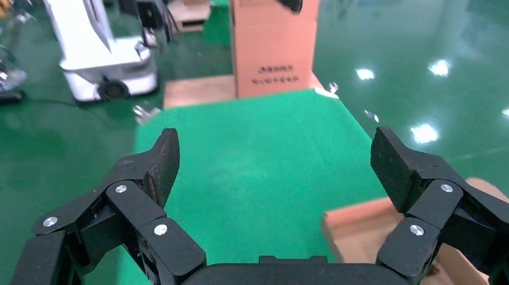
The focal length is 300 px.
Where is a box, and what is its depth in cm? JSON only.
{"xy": [273, 32], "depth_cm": 135.6}
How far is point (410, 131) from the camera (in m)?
1.657
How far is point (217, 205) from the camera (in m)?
0.610
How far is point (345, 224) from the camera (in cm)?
54.8
